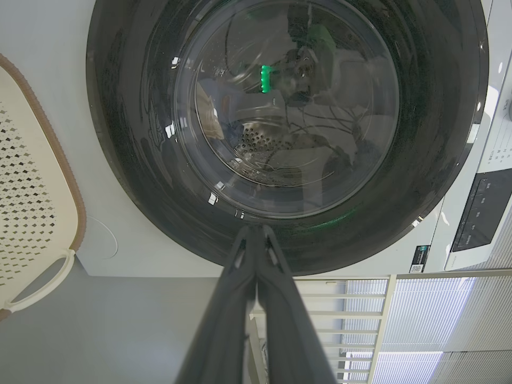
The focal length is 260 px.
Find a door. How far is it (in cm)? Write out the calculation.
Position in the image: (135, 134)
Opposite edges: (98, 137), (466, 137)
Size in the image = 466 - 98 = 368 px
True size ≈ 44.0 cm
Distance from the camera = focal length · true size / size in the image = 260 · 44.0 / 368 = 31.1 cm
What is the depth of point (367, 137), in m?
0.345
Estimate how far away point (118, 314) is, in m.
0.665
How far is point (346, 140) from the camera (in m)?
0.358
